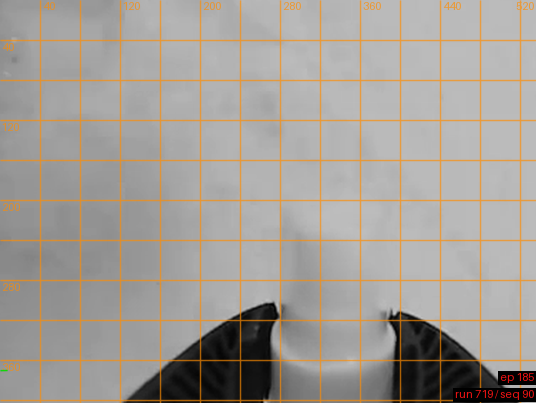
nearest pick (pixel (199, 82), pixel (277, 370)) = pixel (277, 370)
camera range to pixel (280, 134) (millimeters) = 226
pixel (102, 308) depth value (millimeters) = 237
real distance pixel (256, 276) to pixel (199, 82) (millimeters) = 70
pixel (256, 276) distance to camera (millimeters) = 231
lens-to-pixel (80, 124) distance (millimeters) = 233
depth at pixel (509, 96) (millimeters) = 216
